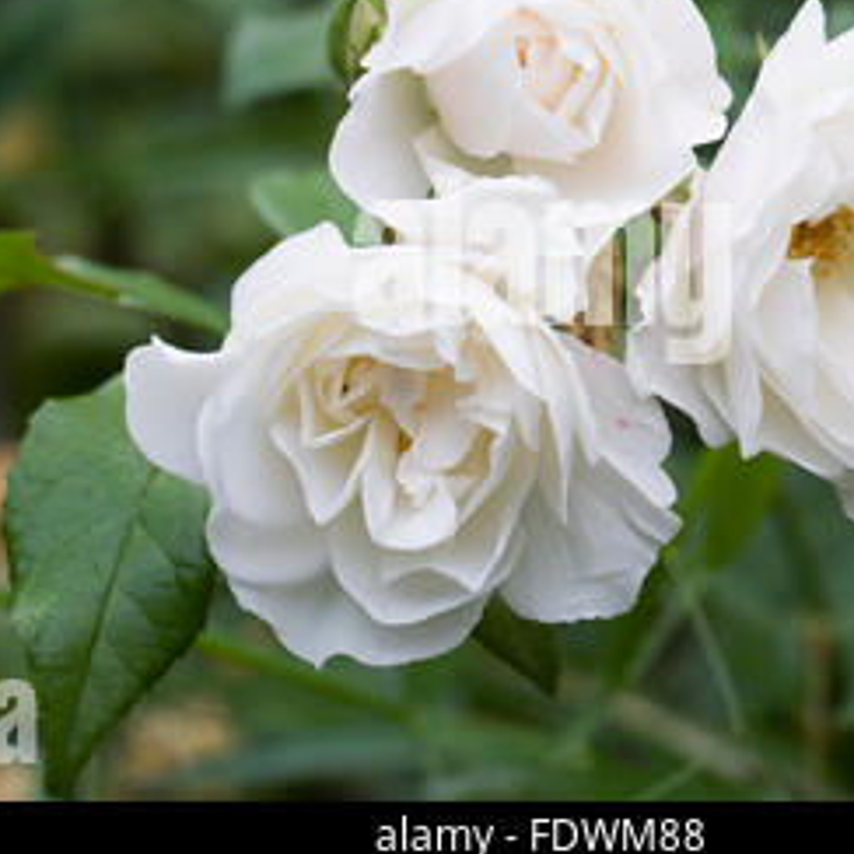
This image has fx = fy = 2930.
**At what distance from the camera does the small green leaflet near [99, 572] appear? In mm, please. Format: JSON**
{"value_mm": 374}

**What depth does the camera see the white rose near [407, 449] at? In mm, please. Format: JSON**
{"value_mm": 371}

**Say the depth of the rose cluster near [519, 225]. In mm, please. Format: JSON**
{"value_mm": 359}

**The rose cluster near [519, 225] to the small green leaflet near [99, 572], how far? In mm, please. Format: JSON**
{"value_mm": 71}

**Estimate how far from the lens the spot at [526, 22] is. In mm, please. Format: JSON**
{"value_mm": 378}

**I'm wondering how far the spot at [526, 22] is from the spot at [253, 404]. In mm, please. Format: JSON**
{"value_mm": 62}

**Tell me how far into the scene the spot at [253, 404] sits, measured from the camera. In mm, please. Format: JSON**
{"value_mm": 361}

